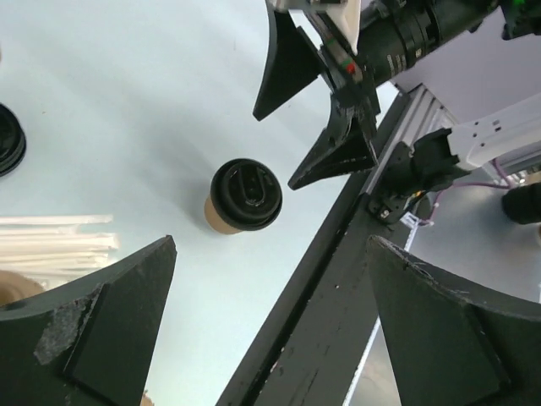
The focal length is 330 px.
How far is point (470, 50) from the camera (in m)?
0.685
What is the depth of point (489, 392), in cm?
6.9
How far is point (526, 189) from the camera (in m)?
0.757
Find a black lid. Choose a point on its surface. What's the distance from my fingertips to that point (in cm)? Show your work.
Where the fingertips would meet: at (269, 244), depth ≈ 14.9 cm
Black lid: at (245, 188), depth ≈ 37.9 cm
Ahead = object depth - fingertip depth = 37.9 - 14.9 = 23.0 cm
Right of the fingertips ≈ -3.0 cm
Down from the fingertips ≈ -3.8 cm
Distance = sqrt(ahead^2 + right^2 + down^2) = sqrt(23.0^2 + (-3.0)^2 + (-3.8)^2) = 23.5 cm
